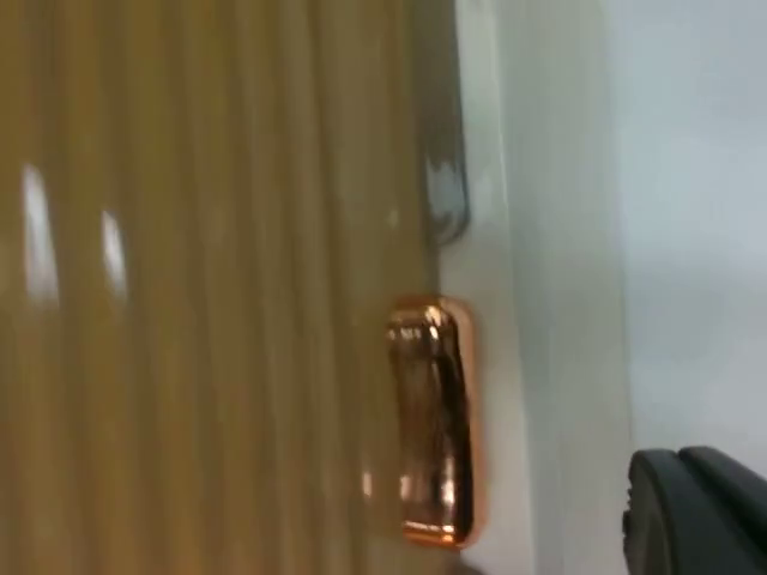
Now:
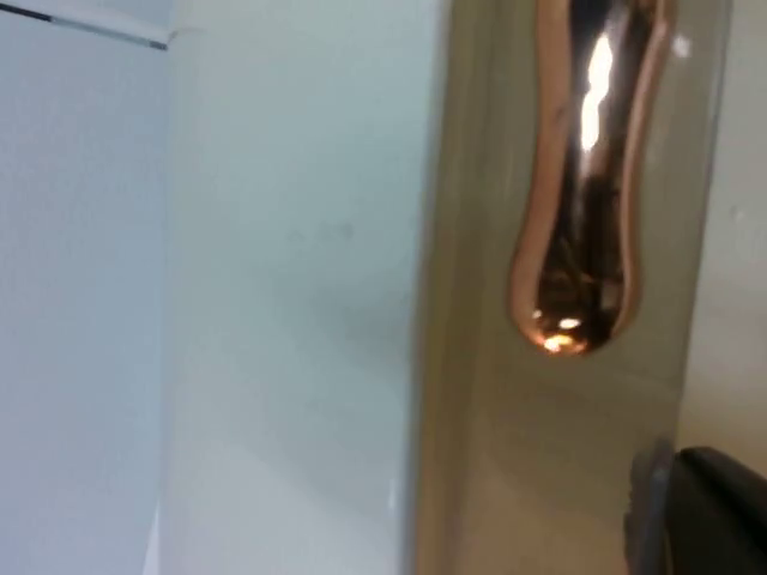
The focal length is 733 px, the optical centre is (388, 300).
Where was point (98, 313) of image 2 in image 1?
out of view
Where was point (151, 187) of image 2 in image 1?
out of view
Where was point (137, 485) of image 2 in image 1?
out of view
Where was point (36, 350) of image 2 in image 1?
out of view
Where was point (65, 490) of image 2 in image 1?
out of view
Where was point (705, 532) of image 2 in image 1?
on the gripper
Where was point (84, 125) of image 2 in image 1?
out of view
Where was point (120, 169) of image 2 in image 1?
out of view
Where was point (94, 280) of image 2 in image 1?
out of view
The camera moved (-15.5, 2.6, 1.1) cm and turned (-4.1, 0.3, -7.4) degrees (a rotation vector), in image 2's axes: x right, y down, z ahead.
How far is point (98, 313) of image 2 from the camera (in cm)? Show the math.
Same point in image 1: out of view, so can't triangulate
Depth ≈ 45.1 cm
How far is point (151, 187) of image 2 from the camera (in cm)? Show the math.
Same point in image 1: out of view, so can't triangulate
Depth ≈ 45.2 cm
